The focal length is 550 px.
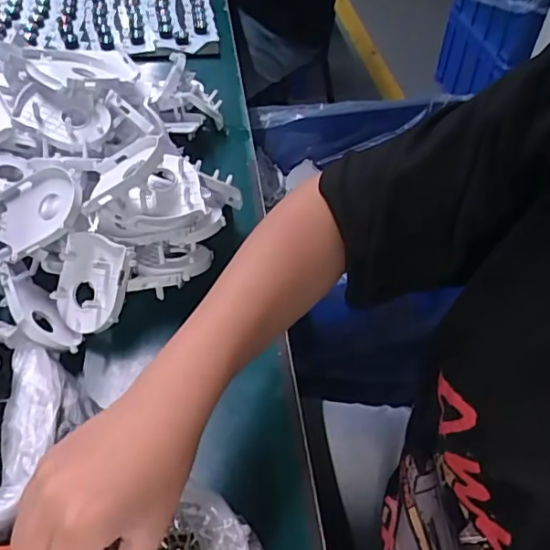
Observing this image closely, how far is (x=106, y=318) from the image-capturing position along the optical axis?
0.45 metres

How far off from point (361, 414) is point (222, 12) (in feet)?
2.29

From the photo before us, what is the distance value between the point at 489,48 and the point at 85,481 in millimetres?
1640

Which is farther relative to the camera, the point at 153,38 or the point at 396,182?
the point at 153,38

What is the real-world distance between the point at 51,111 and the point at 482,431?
0.45 meters

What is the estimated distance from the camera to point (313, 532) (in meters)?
0.37

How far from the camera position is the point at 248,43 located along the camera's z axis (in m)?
1.20

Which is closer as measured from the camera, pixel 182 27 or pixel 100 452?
pixel 100 452

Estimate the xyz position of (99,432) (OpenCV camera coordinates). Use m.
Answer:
(-0.091, 0.082, 0.287)

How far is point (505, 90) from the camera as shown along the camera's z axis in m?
0.29

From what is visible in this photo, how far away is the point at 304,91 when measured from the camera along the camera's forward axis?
4.881 ft

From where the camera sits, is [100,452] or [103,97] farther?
[103,97]

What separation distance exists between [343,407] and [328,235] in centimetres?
29.3

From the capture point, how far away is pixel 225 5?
93.2cm

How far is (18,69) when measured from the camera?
0.54m

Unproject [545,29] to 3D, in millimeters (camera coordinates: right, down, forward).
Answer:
(686, -621, 1398)

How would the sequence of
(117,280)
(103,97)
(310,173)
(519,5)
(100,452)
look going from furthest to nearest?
(519,5) → (310,173) → (103,97) → (117,280) → (100,452)

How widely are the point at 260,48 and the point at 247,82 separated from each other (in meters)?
0.08

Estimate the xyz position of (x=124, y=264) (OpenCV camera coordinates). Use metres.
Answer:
(-0.122, -0.009, 0.449)

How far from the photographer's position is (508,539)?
0.27 metres

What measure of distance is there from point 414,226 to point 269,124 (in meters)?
0.64

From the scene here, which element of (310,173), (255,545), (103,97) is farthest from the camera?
(310,173)

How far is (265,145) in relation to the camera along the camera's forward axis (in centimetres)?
96.7
